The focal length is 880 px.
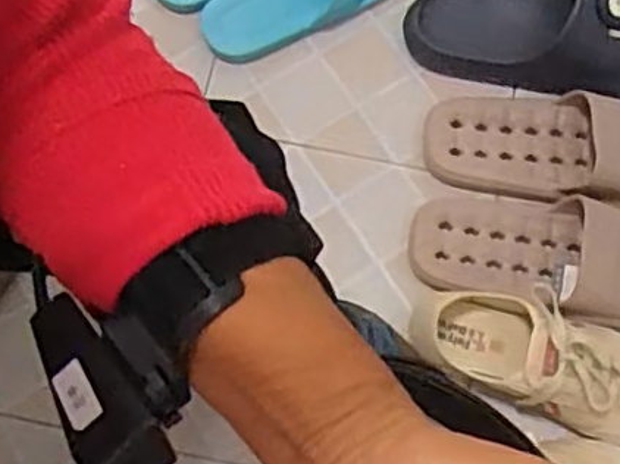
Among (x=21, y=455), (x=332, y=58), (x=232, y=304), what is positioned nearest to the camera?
(x=232, y=304)

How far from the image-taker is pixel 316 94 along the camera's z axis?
0.906 metres

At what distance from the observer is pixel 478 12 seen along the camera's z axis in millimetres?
879

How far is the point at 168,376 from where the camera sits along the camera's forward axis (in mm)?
311

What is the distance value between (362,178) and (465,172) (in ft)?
0.333

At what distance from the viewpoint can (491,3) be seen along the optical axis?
2.882 ft

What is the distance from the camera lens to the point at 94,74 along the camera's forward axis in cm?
31.9

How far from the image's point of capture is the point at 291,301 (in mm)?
298

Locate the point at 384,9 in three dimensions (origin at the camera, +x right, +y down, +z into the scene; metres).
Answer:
(0.078, -0.233, 0.906)

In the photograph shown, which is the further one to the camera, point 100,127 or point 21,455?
point 21,455

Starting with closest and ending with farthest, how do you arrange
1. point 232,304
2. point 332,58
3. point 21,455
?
point 232,304, point 21,455, point 332,58

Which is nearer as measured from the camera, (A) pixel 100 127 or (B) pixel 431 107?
(A) pixel 100 127

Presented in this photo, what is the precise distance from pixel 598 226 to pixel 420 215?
0.165 metres

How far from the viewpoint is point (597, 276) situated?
81.2 centimetres

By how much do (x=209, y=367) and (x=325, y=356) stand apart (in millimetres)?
42

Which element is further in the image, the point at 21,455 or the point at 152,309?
the point at 21,455

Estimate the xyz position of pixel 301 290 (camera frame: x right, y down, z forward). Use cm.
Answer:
(-0.3, 2.0, 30.1)

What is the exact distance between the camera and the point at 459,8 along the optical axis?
0.886 m

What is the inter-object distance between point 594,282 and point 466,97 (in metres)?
0.218

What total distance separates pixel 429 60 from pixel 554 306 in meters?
0.286

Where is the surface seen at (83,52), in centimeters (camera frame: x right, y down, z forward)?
(-8.2, -6.5, 31.9)

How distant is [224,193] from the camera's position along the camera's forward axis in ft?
1.021

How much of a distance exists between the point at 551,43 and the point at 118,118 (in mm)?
619
